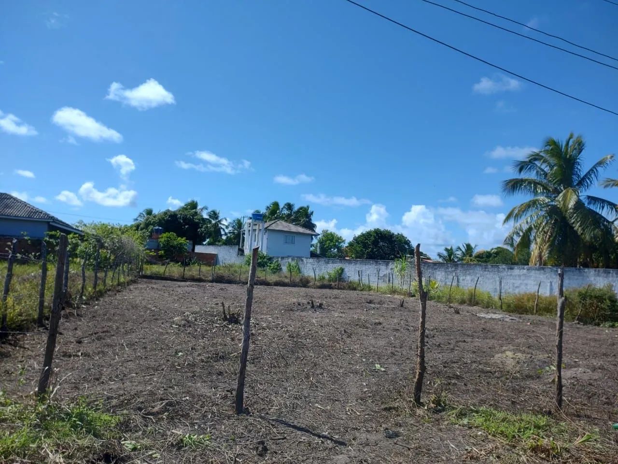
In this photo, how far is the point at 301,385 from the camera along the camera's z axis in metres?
6.20

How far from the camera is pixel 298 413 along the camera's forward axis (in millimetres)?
5172

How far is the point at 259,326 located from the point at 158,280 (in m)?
15.5

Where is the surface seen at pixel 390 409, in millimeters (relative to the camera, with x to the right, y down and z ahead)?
(987, 2141, 5477)

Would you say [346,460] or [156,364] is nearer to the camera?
[346,460]

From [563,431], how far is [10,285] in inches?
356

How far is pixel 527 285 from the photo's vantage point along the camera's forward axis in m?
20.6

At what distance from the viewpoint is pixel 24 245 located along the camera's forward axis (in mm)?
23922

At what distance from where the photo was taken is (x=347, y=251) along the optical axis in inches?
1977

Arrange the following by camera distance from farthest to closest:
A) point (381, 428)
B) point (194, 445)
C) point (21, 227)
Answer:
point (21, 227), point (381, 428), point (194, 445)

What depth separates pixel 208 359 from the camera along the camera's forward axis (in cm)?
690

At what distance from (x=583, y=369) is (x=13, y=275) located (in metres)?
11.1

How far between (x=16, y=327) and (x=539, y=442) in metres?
7.52

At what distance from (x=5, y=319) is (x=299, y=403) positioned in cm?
495

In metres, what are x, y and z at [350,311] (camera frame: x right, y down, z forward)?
(1.32, 2.52, 14.51)

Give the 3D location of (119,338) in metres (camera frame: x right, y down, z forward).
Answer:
(-3.34, 1.87, 8.02)

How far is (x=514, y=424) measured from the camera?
4902 millimetres

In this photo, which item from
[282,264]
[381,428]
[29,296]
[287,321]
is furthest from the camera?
[282,264]

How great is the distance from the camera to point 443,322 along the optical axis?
1320 cm

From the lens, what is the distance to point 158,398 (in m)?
5.04

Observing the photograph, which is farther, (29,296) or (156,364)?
(29,296)

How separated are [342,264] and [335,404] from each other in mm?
25525

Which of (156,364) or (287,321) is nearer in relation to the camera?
(156,364)
